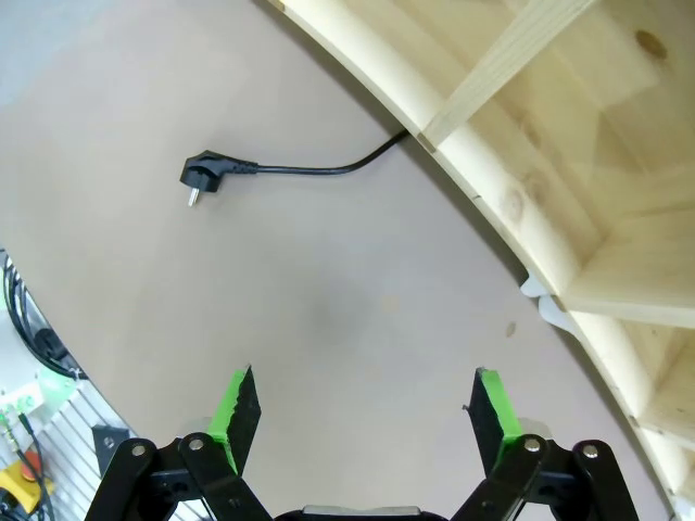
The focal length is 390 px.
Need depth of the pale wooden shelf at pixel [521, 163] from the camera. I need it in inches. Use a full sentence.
From the lens, the pale wooden shelf at pixel [521, 163] is about 12.3 in away.
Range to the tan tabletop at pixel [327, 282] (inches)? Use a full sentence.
Seen from the camera, the tan tabletop at pixel [327, 282] lies at a depth of 14.4 in.
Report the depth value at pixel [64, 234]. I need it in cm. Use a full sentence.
Seen from the camera, pixel [64, 234] lies at a depth of 34.0 cm.
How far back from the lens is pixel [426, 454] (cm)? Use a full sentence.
The depth of pixel [426, 454] is 37.3 cm.
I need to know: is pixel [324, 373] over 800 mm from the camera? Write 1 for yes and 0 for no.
0
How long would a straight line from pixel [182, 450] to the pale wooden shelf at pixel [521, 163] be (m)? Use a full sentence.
The straight-line distance between pixel [182, 450] and the pale wooden shelf at pixel [521, 163] is 0.327 m.
